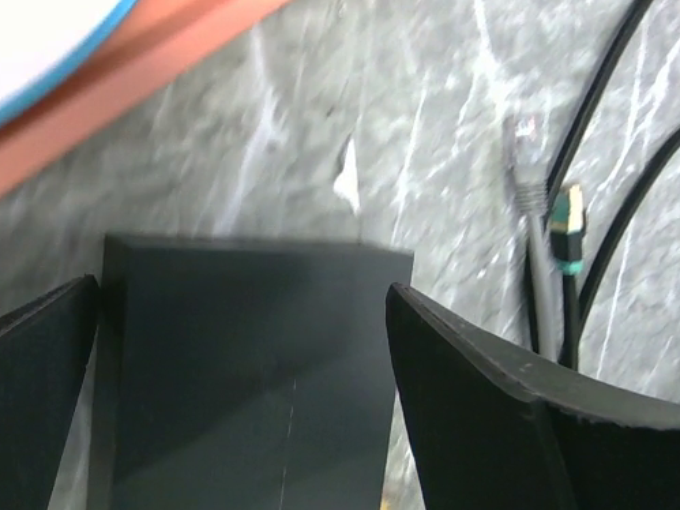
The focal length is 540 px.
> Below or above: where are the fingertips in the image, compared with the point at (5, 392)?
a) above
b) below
a
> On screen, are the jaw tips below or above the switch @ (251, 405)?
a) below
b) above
b
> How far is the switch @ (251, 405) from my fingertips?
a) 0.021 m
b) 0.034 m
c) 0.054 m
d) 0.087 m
b
